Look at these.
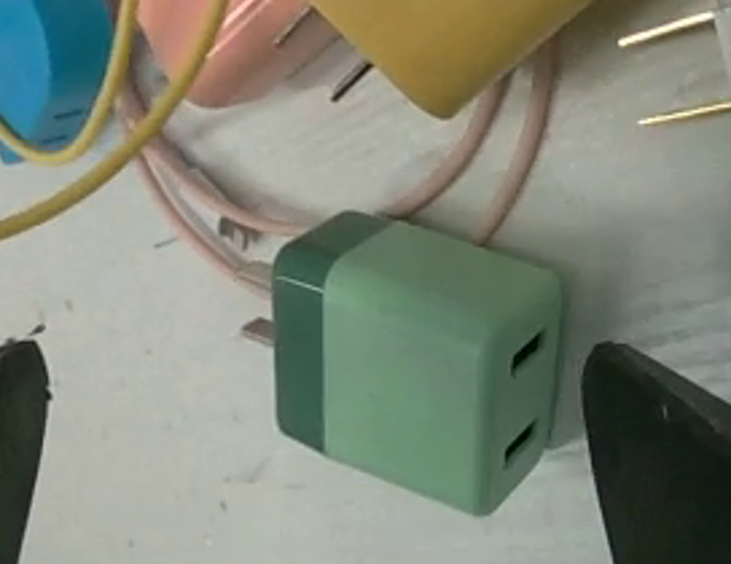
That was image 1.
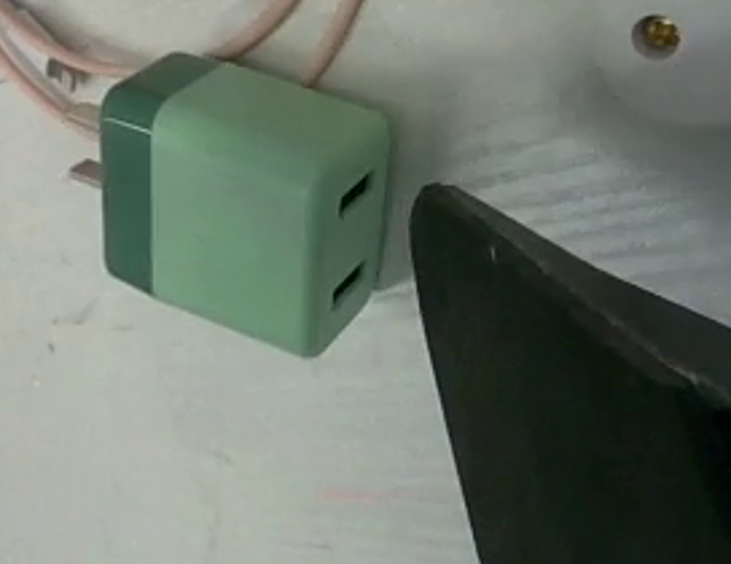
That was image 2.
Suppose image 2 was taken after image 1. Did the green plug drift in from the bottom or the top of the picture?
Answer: The bottom
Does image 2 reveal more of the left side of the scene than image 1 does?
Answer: No
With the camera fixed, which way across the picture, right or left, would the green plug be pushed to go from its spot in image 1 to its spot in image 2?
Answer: Left
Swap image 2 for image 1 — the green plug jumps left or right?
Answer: Right
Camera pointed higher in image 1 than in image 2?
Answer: Yes
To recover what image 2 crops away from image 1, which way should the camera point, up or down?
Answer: Up
